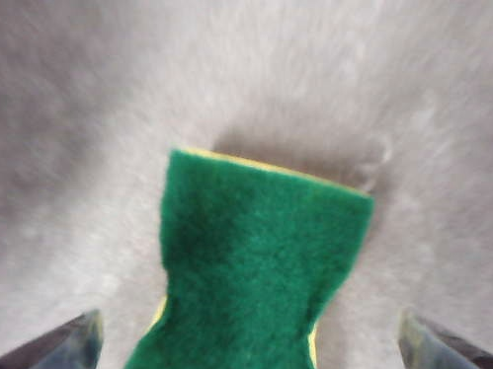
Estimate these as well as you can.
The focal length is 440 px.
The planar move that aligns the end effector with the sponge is 0.3 centimetres to the right and 2.4 centimetres up.
